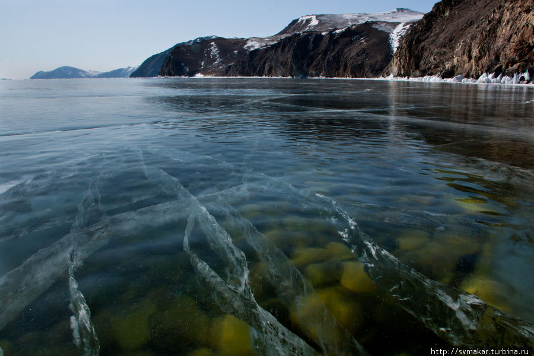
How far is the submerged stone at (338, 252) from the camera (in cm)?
419.9
